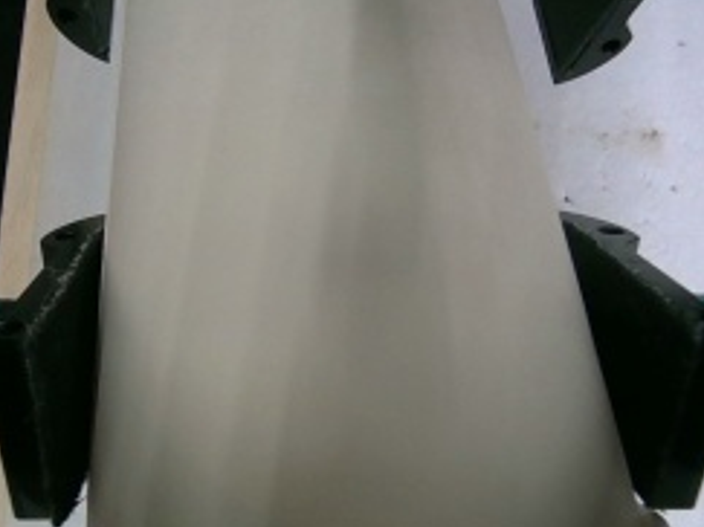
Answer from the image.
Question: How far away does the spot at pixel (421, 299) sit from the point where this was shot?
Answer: 7.8 centimetres

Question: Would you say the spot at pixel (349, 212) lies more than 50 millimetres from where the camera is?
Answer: yes

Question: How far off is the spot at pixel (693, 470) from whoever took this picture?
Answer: 8.7 centimetres

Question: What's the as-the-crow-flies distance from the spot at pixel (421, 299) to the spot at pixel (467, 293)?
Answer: 0.6 centimetres

